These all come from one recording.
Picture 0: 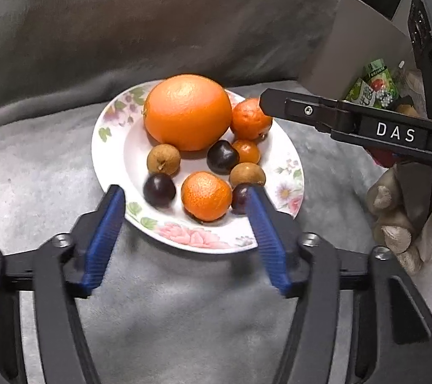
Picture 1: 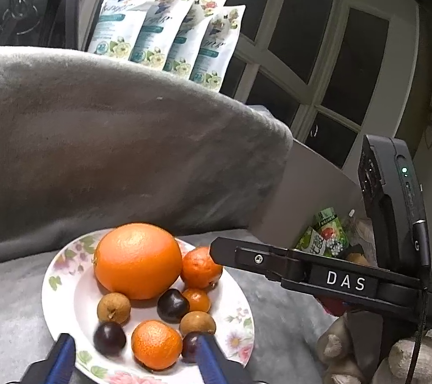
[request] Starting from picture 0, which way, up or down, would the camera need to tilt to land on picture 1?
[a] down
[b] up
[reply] b
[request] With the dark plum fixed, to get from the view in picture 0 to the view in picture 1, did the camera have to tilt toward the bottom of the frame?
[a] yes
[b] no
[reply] b
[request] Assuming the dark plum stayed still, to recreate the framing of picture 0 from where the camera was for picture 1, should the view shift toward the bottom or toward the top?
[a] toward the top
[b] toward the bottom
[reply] b
